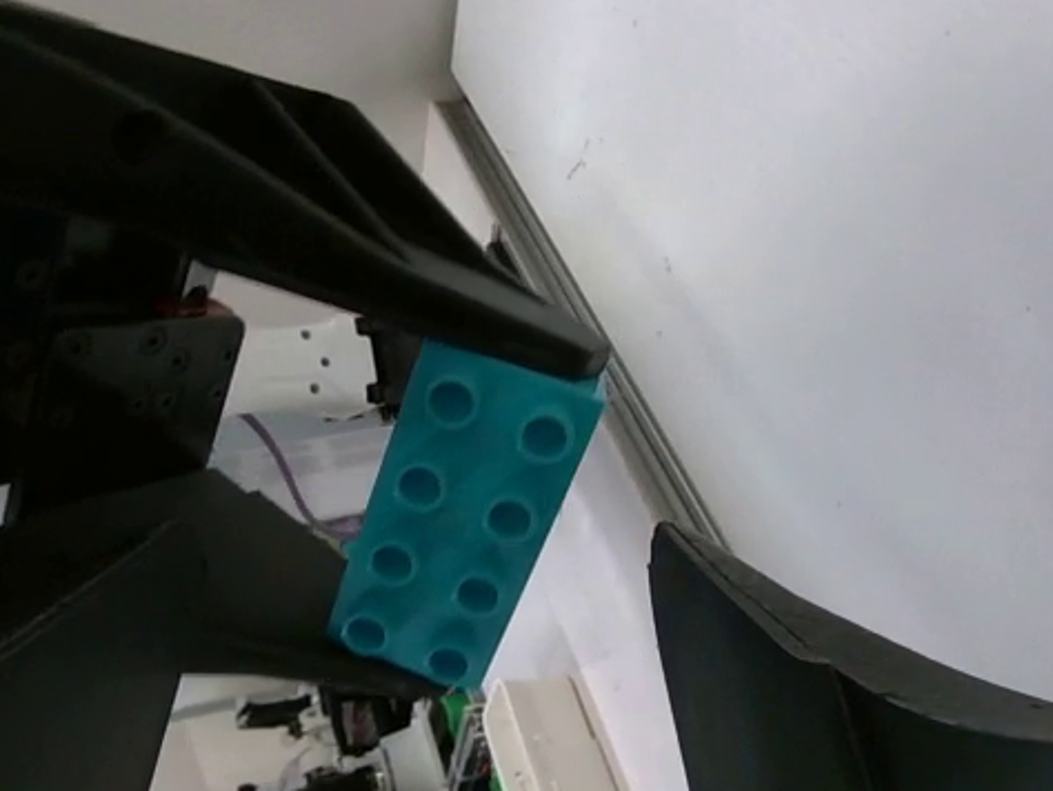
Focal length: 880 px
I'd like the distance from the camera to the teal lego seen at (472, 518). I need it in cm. 15.2 centimetres
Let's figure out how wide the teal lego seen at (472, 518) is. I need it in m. 0.031 metres
